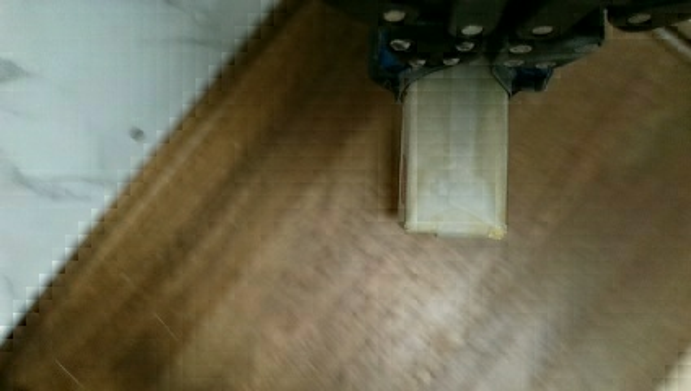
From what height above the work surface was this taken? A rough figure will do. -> 22 centimeters
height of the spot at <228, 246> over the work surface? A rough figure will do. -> 0 centimeters
